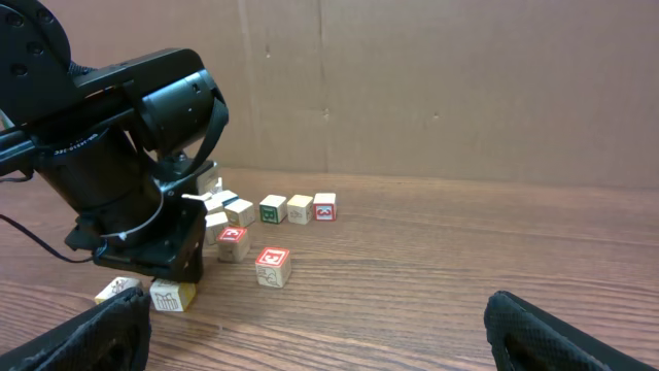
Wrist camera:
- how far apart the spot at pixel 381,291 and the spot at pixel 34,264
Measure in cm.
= 44.5
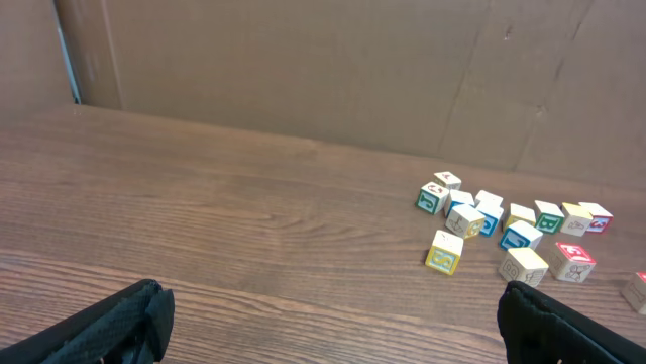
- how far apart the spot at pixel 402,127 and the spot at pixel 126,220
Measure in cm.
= 45.6
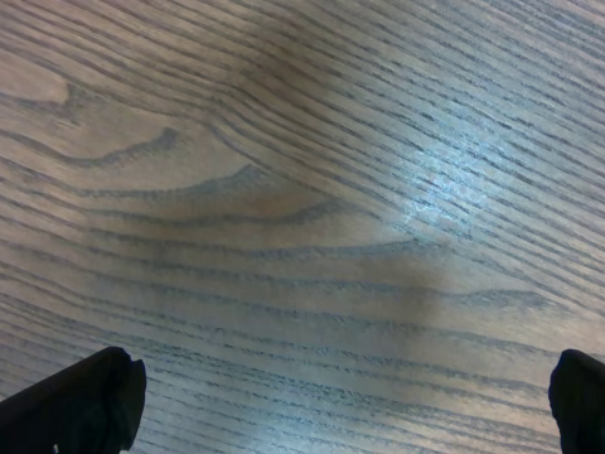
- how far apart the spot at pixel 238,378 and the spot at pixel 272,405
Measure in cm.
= 1.7
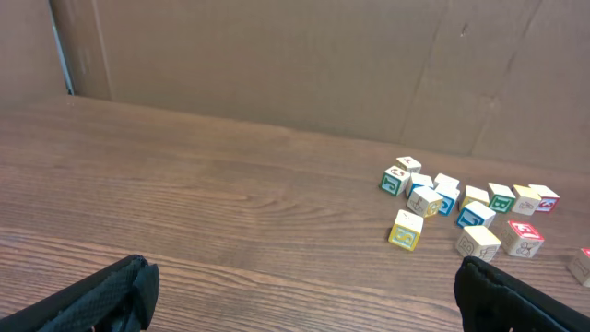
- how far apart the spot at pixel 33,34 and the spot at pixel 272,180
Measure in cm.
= 56.1
